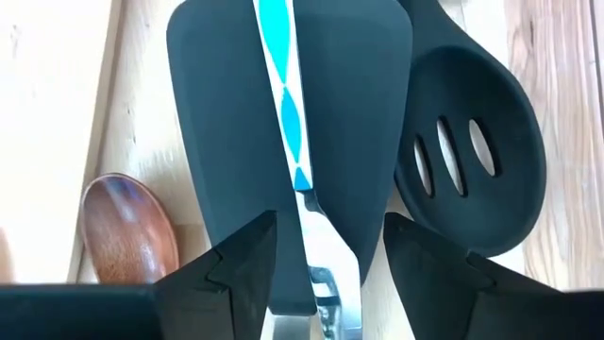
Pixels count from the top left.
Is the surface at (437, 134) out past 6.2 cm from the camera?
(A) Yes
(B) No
A
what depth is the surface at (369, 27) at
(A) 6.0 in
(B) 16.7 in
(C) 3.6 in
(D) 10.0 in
C
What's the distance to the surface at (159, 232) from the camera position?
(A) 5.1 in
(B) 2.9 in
A
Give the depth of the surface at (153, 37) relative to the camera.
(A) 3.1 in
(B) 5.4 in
B
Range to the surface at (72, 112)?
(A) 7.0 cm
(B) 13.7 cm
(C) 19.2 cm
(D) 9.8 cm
B
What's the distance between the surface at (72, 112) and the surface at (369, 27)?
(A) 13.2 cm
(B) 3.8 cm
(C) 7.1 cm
A
